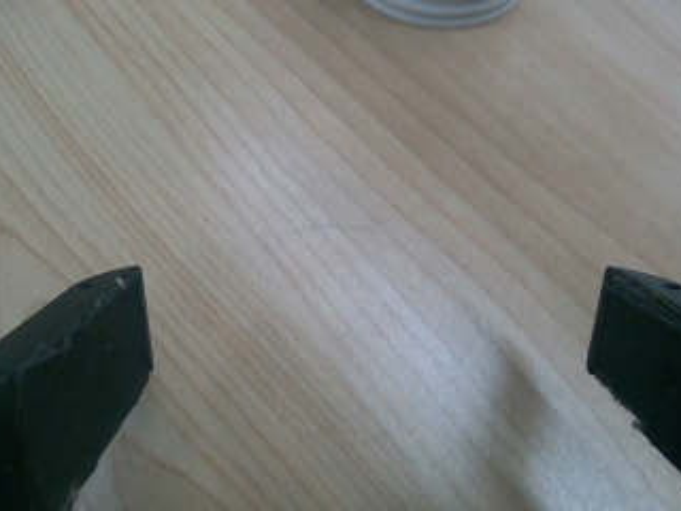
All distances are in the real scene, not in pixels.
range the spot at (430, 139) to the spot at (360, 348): 7 centimeters.
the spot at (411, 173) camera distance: 14 centimeters.
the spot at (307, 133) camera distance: 15 centimeters.
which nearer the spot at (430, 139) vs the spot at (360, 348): The spot at (360, 348).
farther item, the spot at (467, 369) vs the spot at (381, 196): The spot at (381, 196).
